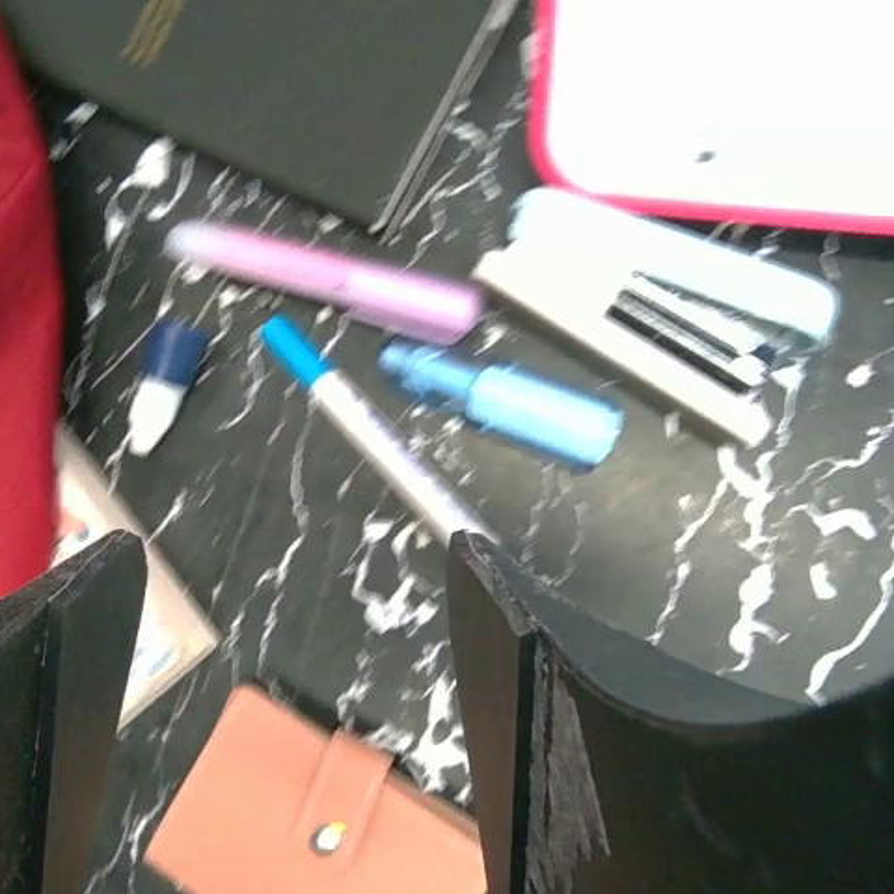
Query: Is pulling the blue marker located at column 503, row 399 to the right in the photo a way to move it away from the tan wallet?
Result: yes
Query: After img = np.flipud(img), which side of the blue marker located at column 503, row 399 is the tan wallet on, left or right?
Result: left
